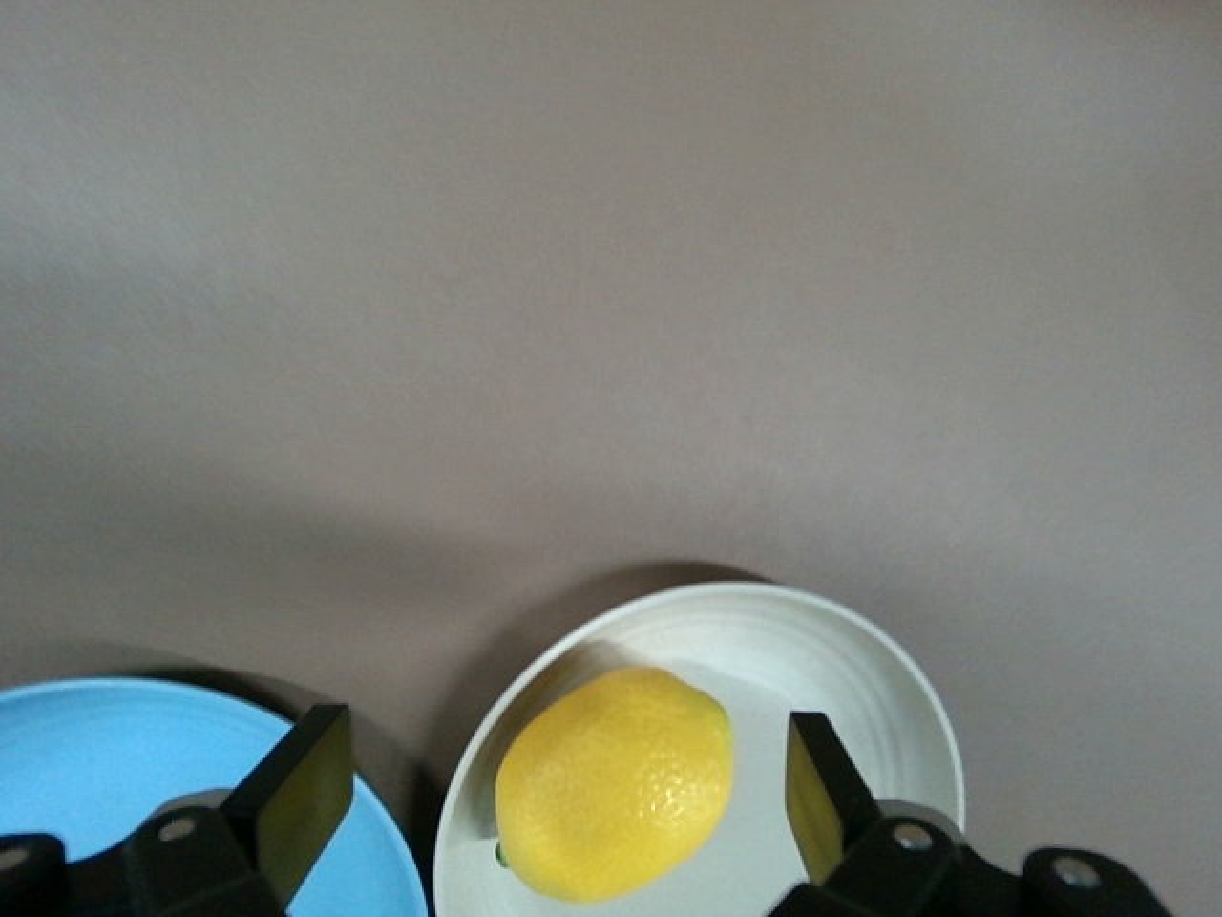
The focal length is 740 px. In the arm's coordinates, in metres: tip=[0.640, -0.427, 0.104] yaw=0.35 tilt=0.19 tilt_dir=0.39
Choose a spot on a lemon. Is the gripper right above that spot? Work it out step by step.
Lemon: at (615, 780)
Spot straight below the gripper: (532, 615)
Offset right in the image ~ 0.018 m
Offset up in the image ~ -0.033 m
Image right, in the arm's axes = (cos(yaw), sin(yaw)) = (cos(0.35), sin(0.35)) = (0.939, 0.343)
Image up, in the arm's axes = (-sin(yaw), cos(yaw)) = (-0.343, 0.939)
Move = offset right * image right + offset up * image up = 0.018 * (0.939, 0.343) + (-0.033) * (-0.343, 0.939) = (0.028, -0.025) m
New position = tip + move = (0.640, -0.427) + (0.028, -0.025) = (0.668, -0.452) m
Length of the move = sqrt(0.028**2 + (-0.025)**2) = 0.038 m
Lined up (within 0.02 m)? 0.038 >= 0.02, so no
